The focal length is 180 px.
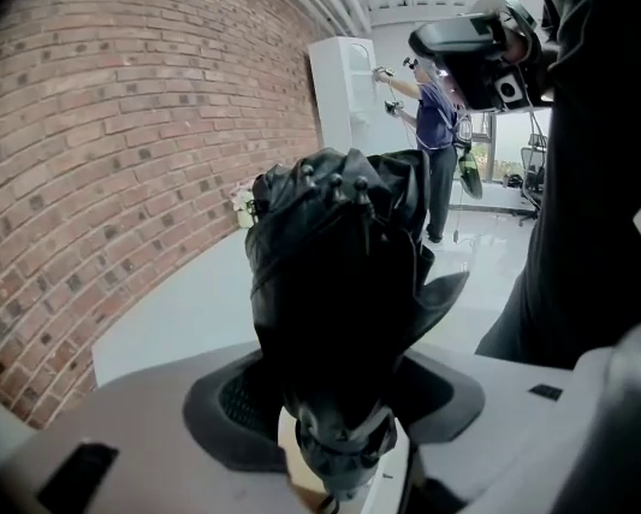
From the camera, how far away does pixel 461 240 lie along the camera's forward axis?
164.7 centimetres

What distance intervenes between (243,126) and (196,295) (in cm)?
79.7

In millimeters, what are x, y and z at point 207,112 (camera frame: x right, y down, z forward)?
(-473, -581, 557)

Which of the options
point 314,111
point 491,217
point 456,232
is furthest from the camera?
point 491,217

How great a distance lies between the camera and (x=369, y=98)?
1.811 m

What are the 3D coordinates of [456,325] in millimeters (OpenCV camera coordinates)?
(842, 440, 918)

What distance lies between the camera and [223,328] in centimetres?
32.6

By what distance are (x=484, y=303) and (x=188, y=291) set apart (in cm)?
162.8

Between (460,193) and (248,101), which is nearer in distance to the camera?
(248,101)

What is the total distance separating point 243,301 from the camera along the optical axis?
0.382 metres

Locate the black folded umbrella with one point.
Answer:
[336, 273]

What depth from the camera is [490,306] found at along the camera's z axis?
0.941 meters

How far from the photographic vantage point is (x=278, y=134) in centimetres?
97.2

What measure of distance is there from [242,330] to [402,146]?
2644mm

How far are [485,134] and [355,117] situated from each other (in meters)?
2.205

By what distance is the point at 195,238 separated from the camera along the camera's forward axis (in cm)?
62.3

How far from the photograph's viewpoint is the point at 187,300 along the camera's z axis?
1.371 ft

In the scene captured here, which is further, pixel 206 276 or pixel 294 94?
pixel 294 94
